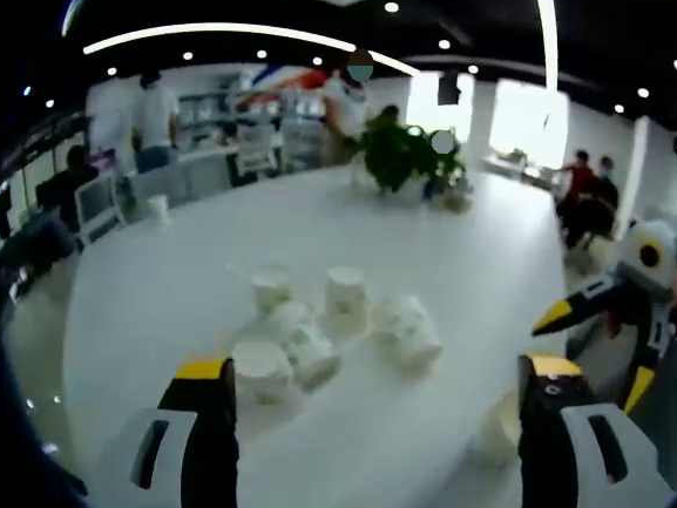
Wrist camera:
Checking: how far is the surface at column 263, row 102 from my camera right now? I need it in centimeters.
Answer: I'd say 423.2cm.
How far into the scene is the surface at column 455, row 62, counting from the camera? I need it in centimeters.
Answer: Estimated at 343.8cm.
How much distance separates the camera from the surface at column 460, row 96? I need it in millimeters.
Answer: That's 1610mm.
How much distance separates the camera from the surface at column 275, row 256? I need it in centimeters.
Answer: That's 51.8cm.
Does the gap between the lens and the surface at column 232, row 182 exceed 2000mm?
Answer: Yes.
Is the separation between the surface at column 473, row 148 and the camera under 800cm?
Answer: Yes.
